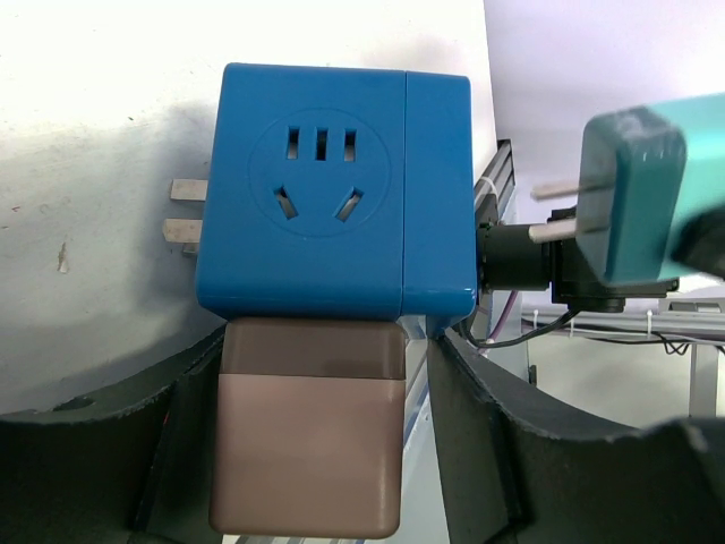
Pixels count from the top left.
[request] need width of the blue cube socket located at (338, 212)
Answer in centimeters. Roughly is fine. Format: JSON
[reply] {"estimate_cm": 6}
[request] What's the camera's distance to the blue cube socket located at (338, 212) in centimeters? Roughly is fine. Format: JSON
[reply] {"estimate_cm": 9}
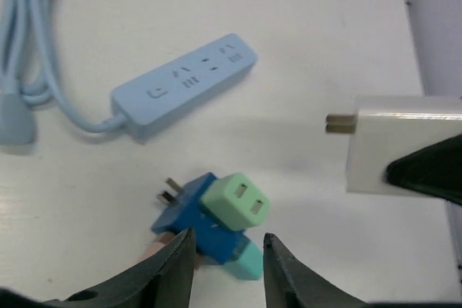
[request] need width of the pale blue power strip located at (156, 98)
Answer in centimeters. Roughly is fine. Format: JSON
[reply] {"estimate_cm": 5}
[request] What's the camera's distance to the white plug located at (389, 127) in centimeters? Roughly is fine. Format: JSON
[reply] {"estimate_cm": 17}
